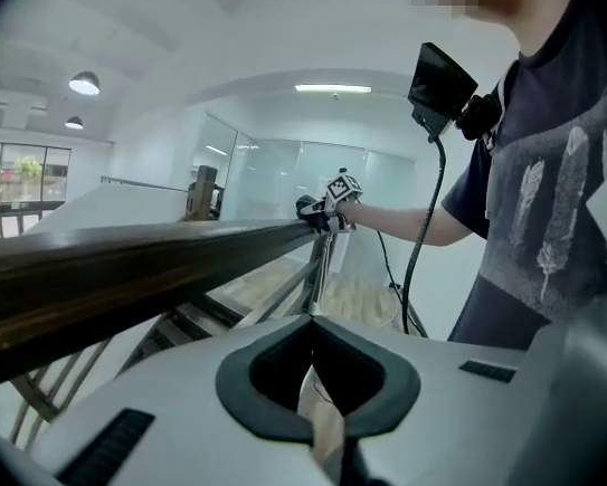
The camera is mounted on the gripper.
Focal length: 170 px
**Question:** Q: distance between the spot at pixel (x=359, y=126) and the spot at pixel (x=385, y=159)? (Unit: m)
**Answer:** 0.74 m.

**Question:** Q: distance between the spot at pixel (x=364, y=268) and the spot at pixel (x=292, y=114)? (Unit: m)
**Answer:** 3.27 m.

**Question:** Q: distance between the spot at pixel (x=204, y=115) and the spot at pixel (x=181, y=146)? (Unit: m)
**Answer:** 0.65 m.

